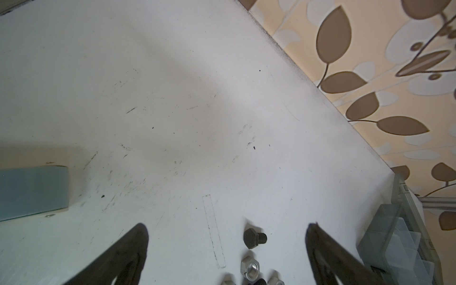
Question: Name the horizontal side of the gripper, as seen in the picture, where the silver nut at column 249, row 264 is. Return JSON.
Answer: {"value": "right"}

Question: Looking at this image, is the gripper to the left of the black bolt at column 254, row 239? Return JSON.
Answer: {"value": true}

